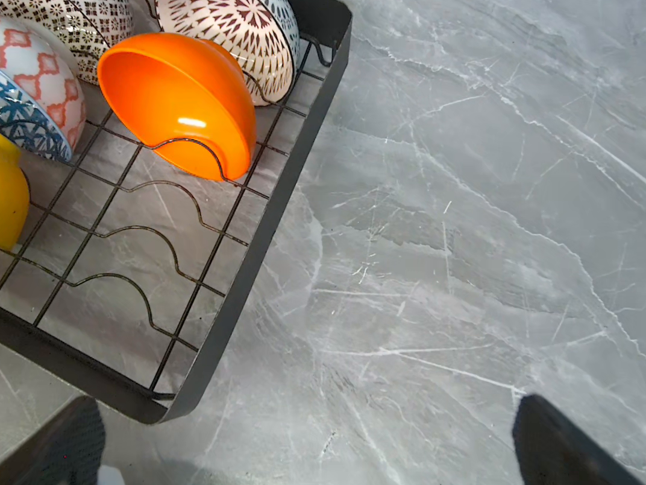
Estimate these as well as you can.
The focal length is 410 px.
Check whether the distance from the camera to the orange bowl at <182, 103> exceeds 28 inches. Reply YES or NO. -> NO
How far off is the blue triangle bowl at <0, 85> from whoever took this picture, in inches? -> about 9.3 inches
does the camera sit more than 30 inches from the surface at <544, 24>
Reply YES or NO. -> NO
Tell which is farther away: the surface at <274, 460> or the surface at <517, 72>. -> the surface at <517, 72>
